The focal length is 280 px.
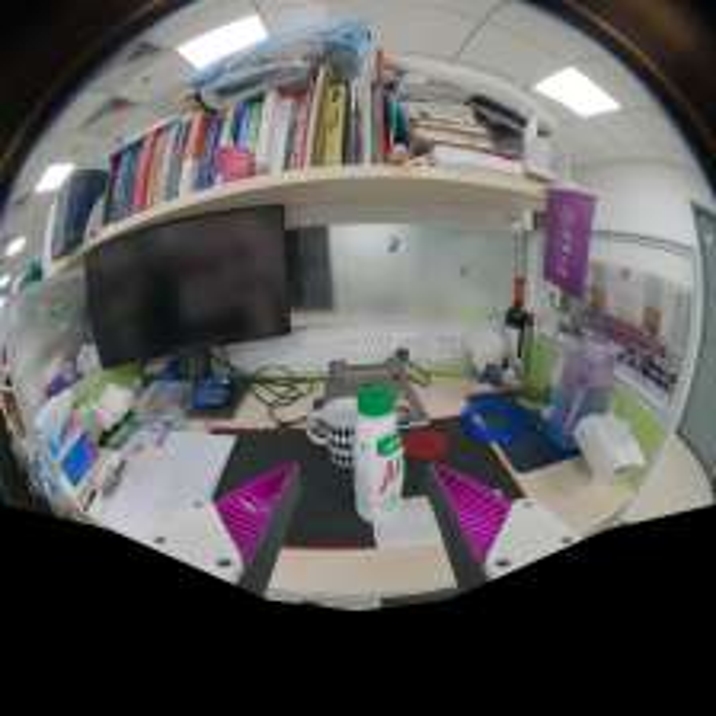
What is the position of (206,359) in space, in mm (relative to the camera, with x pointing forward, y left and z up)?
(708, 436, -9)

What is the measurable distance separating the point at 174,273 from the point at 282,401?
0.422 m

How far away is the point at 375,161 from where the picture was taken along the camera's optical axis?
42.2 cm

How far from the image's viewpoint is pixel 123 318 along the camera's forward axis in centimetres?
48.9

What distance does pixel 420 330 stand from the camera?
2.404 ft

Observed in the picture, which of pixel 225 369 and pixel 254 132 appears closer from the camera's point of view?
pixel 254 132

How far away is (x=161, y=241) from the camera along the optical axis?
18.74 inches

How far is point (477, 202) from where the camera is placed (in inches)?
22.62

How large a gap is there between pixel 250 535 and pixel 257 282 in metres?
0.621

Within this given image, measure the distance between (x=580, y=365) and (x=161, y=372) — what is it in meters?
0.990

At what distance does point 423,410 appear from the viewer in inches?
23.45

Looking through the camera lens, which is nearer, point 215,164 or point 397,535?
point 397,535

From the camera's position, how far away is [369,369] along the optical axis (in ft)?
2.350

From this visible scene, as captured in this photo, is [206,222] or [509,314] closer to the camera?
[206,222]

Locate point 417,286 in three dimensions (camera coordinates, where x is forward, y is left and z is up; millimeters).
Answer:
(733, -156, 191)

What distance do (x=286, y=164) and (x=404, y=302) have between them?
1.545 ft

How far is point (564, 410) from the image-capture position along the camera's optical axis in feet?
1.360
